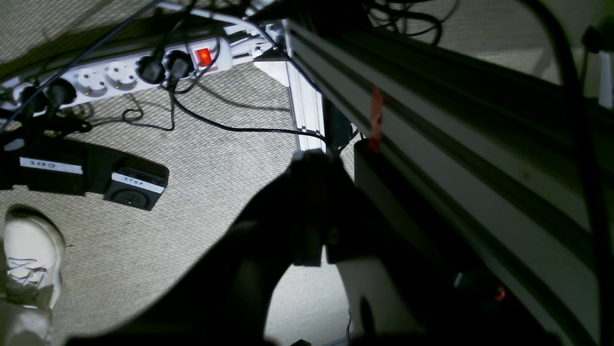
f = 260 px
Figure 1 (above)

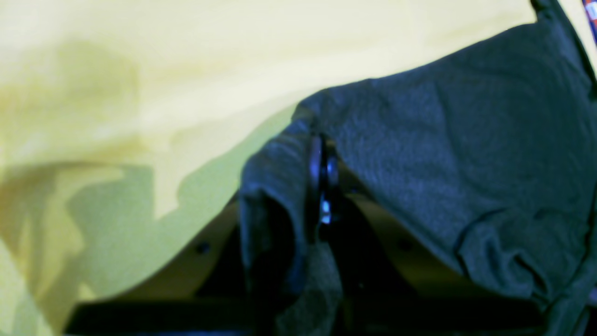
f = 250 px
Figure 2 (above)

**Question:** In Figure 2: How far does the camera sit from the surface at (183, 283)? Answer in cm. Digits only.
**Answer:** 5.5

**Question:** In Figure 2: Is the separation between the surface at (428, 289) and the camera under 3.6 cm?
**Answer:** No.

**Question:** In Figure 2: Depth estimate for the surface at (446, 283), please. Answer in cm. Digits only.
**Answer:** 5.6

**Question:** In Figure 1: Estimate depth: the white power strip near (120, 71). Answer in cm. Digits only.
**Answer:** 43.4

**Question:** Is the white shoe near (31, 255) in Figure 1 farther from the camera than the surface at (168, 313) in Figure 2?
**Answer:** Yes.

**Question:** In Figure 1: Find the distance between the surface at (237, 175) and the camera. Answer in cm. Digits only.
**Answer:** 69.2

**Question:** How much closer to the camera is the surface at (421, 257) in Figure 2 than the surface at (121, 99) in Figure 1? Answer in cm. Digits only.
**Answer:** 44.5

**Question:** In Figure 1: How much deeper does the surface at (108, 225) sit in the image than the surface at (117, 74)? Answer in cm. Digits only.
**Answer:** 24.3

